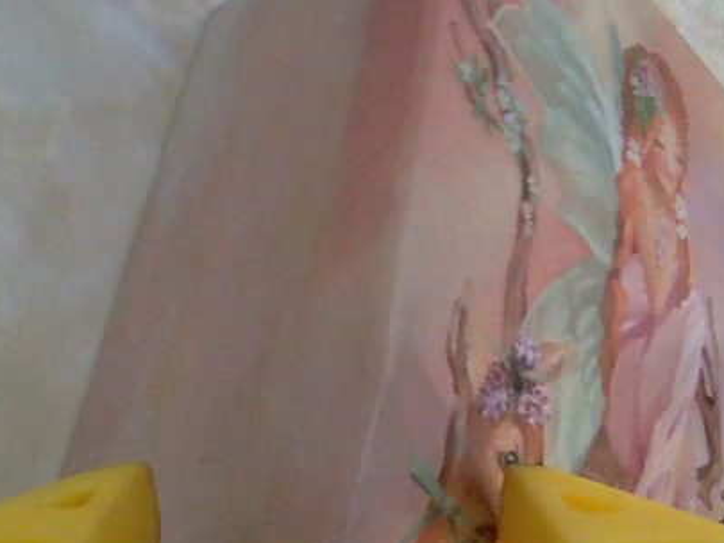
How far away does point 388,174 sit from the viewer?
0.097 meters

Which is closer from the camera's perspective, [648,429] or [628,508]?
[628,508]

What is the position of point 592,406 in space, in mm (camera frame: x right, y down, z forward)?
(38, 22, 121)

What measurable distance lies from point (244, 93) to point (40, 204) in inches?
1.91

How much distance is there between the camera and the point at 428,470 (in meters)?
0.090

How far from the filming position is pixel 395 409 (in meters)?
0.088

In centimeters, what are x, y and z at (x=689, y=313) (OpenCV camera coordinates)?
(6.9, 0.9, 15.2)

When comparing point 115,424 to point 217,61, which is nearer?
point 115,424

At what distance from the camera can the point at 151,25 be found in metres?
0.166

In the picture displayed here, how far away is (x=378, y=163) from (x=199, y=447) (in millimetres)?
51

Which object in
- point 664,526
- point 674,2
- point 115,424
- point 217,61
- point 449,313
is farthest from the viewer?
point 674,2

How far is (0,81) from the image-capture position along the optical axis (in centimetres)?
14.0

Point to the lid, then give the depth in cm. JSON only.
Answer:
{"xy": [351, 347], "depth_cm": 9.0}

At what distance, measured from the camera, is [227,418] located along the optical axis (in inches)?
4.13

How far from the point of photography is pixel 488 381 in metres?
0.101

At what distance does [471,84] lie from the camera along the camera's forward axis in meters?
0.108

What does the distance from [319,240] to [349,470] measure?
35 mm

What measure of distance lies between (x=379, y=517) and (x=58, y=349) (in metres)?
0.088
